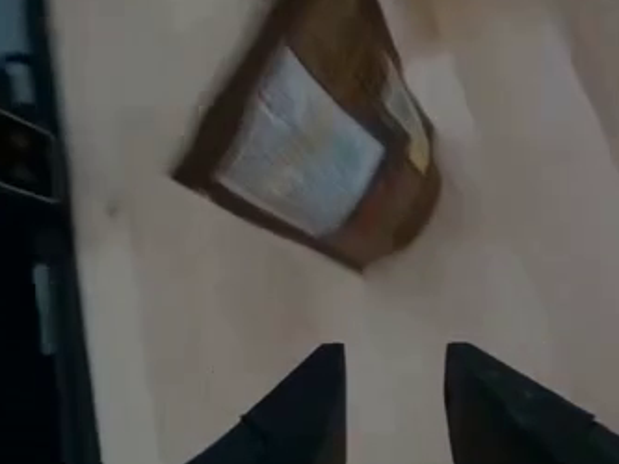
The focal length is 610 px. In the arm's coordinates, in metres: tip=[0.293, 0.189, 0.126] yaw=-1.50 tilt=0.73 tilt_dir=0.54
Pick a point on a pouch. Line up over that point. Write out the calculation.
Pouch: at (316, 134)
Where the gripper would land: (496, 401)
Error right in the picture ≈ -0.032 m
Error up in the picture ≈ 0.068 m
Picture right, in the arm's axes = (cos(yaw), sin(yaw)) = (cos(-1.50), sin(-1.50)) = (0.071, -0.997)
Picture up, in the arm's axes = (-sin(yaw), cos(yaw)) = (0.997, 0.071)
Move = error right * picture right + error up * picture up = -0.032 * (0.071, -0.997) + 0.068 * (0.997, 0.071) = (0.066, 0.037) m
Goal = tip + move = (0.293, 0.189) + (0.066, 0.037) = (0.359, 0.226) m
Length of the move = sqrt(0.066^2 + 0.037^2) = 0.076 m
Lined up before moving (within 0.02 m)? 0.076 >= 0.02, so no
